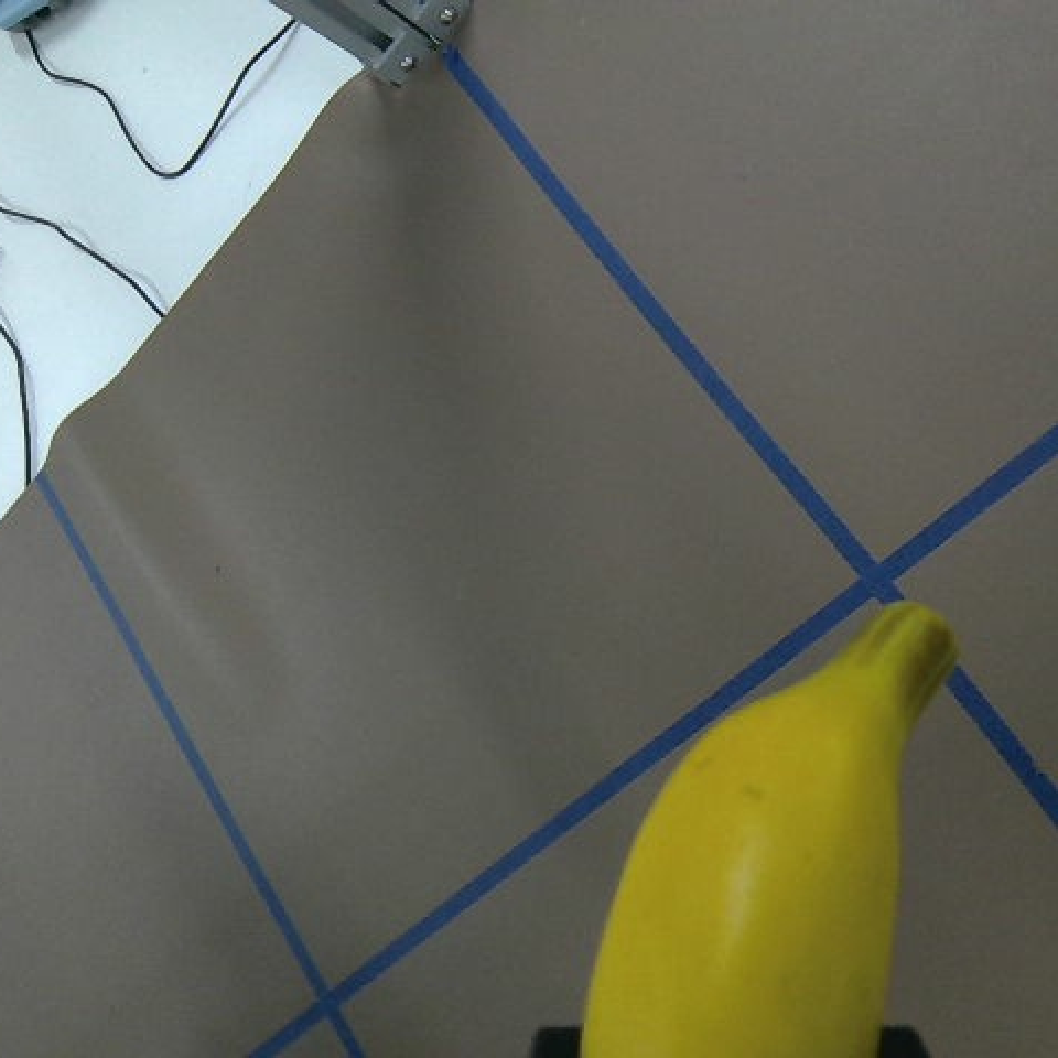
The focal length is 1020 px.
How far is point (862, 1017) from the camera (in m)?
0.132
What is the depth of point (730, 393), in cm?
48.4
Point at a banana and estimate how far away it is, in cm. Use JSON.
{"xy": [748, 937], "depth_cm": 12.8}
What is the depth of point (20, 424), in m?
0.861
